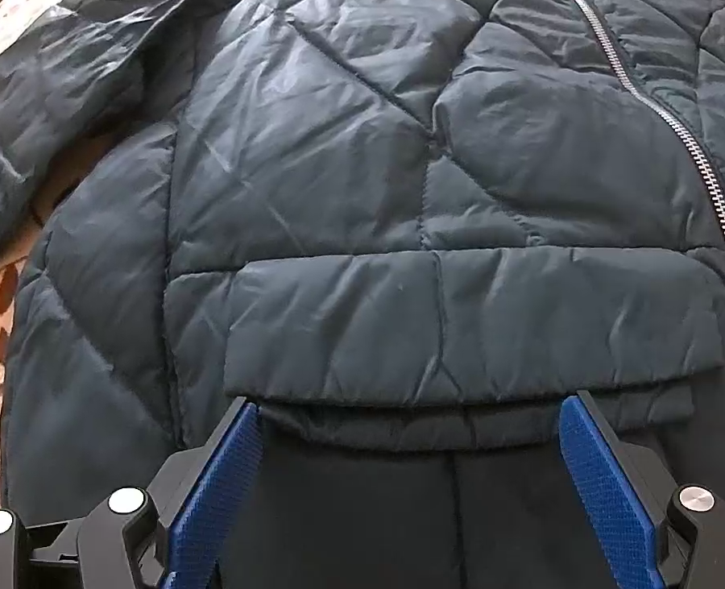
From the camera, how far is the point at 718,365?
11.5 centimetres

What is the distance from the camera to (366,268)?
5.48 inches

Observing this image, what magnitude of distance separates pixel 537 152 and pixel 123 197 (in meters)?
0.15

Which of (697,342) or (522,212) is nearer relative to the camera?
(697,342)

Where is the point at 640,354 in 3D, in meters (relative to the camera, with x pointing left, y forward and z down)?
(-0.076, 0.120, 0.017)

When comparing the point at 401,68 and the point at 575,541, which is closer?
the point at 575,541

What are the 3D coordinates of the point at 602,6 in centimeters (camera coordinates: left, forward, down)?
(-14.3, 23.8, -17.7)

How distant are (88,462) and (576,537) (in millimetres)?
141

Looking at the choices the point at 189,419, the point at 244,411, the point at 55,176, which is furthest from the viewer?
the point at 55,176

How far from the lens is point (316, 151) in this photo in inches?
6.41

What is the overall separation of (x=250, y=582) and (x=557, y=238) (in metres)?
0.14

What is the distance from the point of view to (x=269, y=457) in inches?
4.97

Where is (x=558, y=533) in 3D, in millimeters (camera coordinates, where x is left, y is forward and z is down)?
(-52, 114, 65)

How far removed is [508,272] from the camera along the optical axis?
0.450 ft

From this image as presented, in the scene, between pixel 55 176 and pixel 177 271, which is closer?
pixel 177 271

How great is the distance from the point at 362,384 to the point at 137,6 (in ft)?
0.76

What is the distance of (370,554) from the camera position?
11.7cm

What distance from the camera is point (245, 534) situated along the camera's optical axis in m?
0.12

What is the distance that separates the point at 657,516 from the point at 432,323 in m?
0.08

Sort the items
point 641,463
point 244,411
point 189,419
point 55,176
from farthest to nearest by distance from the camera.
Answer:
point 55,176 → point 189,419 → point 244,411 → point 641,463

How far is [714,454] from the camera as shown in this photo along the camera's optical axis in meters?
0.12

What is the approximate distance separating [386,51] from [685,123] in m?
0.14

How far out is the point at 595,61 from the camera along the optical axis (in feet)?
0.68
